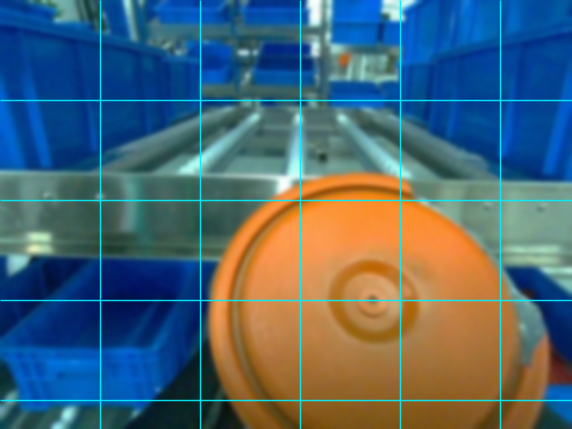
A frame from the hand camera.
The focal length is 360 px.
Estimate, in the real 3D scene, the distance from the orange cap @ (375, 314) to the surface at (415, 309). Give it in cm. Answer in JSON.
{"answer_cm": 0.8}
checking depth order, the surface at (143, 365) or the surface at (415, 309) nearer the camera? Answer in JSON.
{"answer": "surface at (415, 309)"}
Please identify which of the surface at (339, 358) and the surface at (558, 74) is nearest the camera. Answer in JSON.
{"answer": "surface at (339, 358)"}
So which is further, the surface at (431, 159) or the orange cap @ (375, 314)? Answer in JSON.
{"answer": "surface at (431, 159)"}
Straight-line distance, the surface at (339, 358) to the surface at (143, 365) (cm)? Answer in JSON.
{"answer_cm": 72.2}
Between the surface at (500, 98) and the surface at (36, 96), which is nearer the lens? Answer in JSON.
{"answer": "surface at (36, 96)"}
